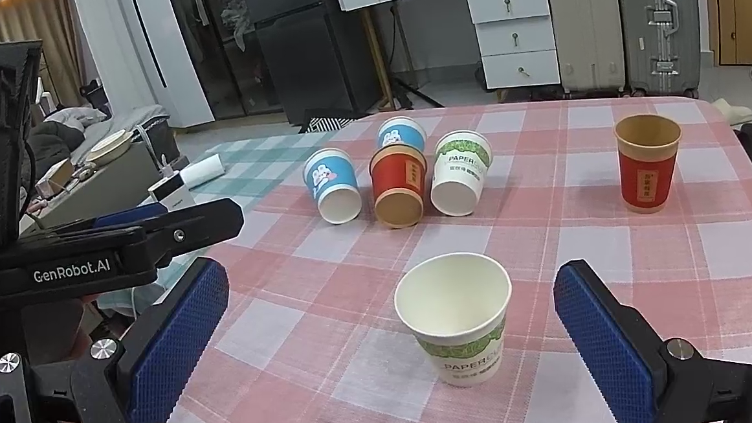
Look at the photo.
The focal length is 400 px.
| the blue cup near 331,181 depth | 19.1 in. |
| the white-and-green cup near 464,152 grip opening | 2.4 in. |
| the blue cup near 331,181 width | 2.4 in. |
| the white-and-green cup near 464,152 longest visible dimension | 4.1 in. |
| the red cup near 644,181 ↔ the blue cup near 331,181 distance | 14.0 in. |
